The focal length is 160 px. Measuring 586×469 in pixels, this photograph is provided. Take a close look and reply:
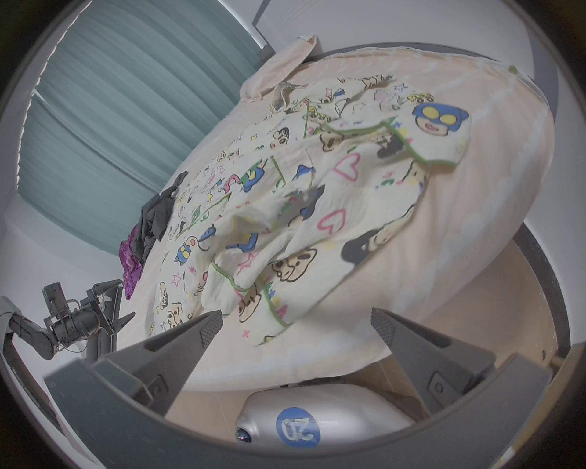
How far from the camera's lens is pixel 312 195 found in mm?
131

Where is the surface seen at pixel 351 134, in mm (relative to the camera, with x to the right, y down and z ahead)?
(57, -96, 130)

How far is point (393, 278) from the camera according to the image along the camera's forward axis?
3.63 inches

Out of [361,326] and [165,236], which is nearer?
[361,326]

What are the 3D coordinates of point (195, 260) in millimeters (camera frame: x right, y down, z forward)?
(-82, 22, 120)

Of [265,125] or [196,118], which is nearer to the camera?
[265,125]

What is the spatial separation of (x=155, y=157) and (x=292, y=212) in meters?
1.877

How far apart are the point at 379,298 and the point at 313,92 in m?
0.353

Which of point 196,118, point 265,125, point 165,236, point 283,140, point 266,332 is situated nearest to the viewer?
point 266,332

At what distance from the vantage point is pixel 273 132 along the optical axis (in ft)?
0.804

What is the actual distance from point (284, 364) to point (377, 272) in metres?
0.104

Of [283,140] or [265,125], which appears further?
[265,125]

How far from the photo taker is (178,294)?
0.674ft

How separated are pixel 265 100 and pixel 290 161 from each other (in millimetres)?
529

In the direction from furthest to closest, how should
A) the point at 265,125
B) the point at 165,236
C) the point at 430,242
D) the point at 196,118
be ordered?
the point at 196,118
the point at 165,236
the point at 265,125
the point at 430,242

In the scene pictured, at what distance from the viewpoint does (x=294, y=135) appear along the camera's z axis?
0.658 feet

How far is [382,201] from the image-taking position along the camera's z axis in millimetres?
104

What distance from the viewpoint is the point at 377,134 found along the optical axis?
117 millimetres

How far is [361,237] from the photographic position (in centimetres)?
10.1

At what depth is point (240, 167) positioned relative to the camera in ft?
0.821

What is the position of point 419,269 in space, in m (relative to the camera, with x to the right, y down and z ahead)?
(0.084, 0.023, 0.086)

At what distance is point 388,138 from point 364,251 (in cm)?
8.6
